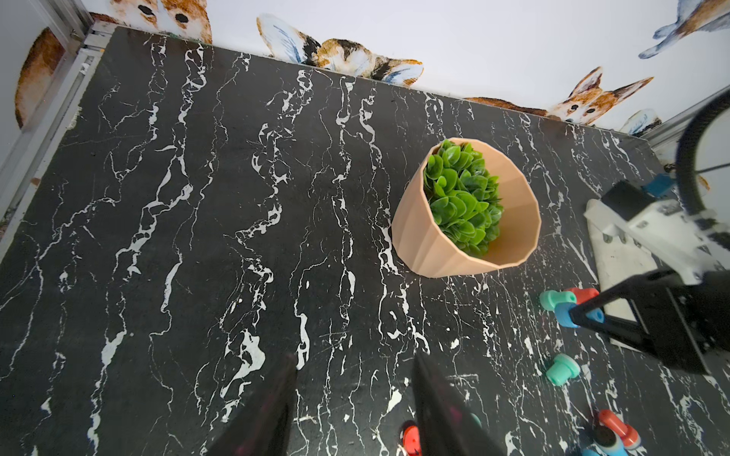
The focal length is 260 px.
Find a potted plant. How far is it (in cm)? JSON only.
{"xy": [427, 239], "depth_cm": 24.6}
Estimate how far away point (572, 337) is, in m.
0.359
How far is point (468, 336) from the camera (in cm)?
32.2
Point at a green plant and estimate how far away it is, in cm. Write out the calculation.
Position in the image: (460, 187)
Endpoints: (433, 154), (495, 238)
Span in the image = √((495 - 433)² + (238 - 154)²) = 104 px
Real span ≈ 10.3 cm
Distance from the camera = focal length × real span / span in the image = 260 × 10.3 / 104 = 25.8 cm
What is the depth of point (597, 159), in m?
0.531
